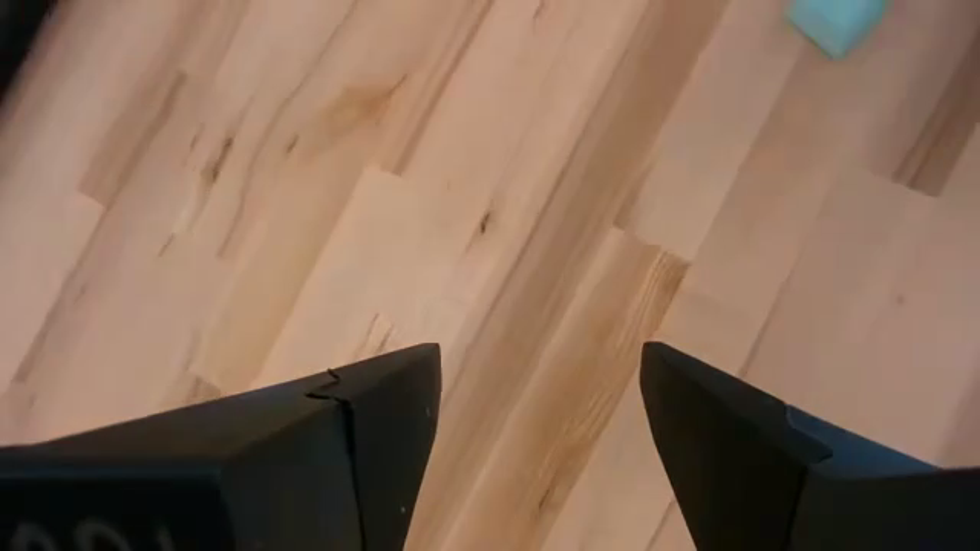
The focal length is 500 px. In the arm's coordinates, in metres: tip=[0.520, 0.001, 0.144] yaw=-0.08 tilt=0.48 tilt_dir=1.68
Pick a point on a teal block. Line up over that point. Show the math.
Teal block: pixel (835, 22)
Spot straight below the gripper: (543, 352)
Offset right in the image ≈ 0.145 m
Offset up in the image ≈ 0.161 m
Image right, in the arm's axes = (cos(yaw), sin(yaw)) = (cos(-0.08), sin(-0.08)) = (0.997, -0.080)
Image up, in the arm's axes = (-sin(yaw), cos(yaw)) = (0.080, 0.997)
Move = offset right × image right + offset up × image up = 0.145 × (0.997, -0.080) + 0.161 × (0.080, 0.997) = (0.157, 0.149) m
Target = tip + move = (0.520, 0.001) + (0.157, 0.149) = (0.677, 0.150) m
Length of the move = √(0.157² + 0.149²) = 0.216 m
Lined up already (within 0.02 m)? 0.216 ≥ 0.02, so no
